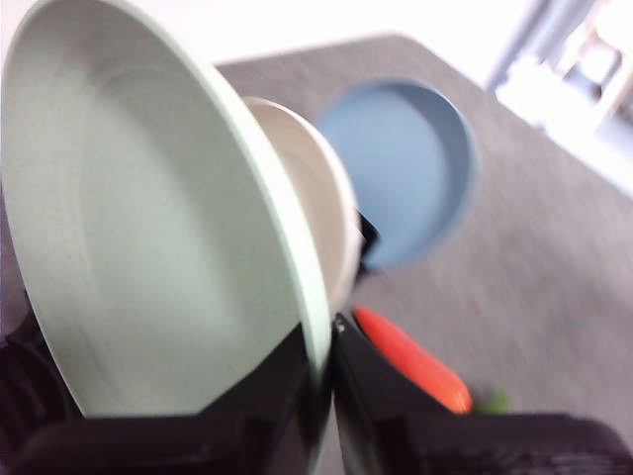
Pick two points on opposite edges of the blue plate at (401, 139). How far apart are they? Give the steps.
Real span ≈ 18.6 cm
Opposite edges: (377, 81), (433, 245)
Span in the image = sqrt((433 - 377)^2 + (245 - 81)^2) = 173 px
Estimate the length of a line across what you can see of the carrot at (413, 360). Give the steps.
Real span ≈ 14.5 cm
Opposite edges: (354, 312), (471, 407)
Span in the image = sqrt((471 - 354)^2 + (407 - 312)^2) = 151 px
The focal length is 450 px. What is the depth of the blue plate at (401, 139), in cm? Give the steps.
Depth = focal length * real span / span in the image = 450 * 18.6 / 173 = 48.4 cm
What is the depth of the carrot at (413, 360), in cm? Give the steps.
Depth = focal length * real span / span in the image = 450 * 14.5 / 151 = 43.2 cm
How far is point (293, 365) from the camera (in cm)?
9.8
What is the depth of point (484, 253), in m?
0.601
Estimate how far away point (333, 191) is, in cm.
31.8
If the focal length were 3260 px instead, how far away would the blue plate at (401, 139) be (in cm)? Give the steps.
Depth = focal length * real span / span in the image = 3260 * 18.6 / 173 = 350.5 cm
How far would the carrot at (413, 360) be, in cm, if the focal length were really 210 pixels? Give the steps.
Depth = focal length * real span / span in the image = 210 * 14.5 / 151 = 20.2 cm
